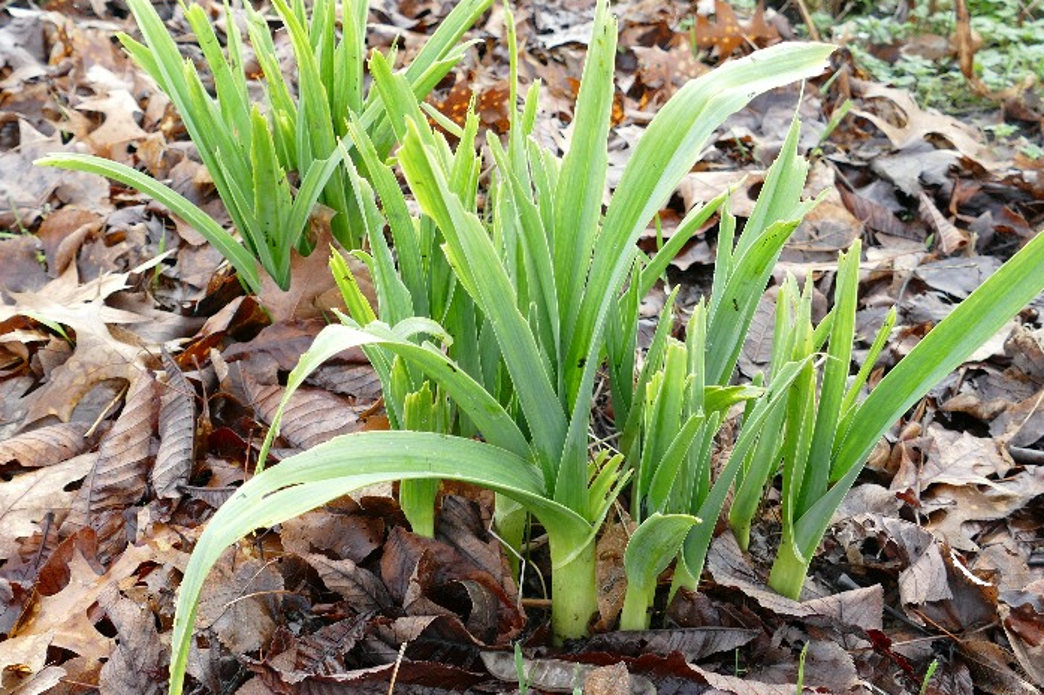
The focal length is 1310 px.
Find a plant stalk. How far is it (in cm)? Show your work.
Position in the image: (572, 585)
Endpoints: (572, 543), (572, 638)
Apparent size = 638 − 543 = 95 px
True size ≈ 4.1 cm
Distance = focal length × true size ÷ apparent size = 1310 × 4.1 ÷ 95 = 56.5 cm
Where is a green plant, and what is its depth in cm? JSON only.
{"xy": [524, 322], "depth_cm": 48.4}
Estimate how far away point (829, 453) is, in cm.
51.0
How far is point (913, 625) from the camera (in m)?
0.598
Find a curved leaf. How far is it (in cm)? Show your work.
Position in the image: (341, 480)
Endpoints: (183, 573), (510, 453)
Apparent size = √((510 − 183)² + (573 − 453)²) = 348 px
True size ≈ 11.8 cm
Distance = focal length × true size ÷ apparent size = 1310 × 11.8 ÷ 348 = 44.4 cm
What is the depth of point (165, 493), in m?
0.651
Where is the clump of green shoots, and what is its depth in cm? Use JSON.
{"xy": [566, 322], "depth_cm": 51.4}
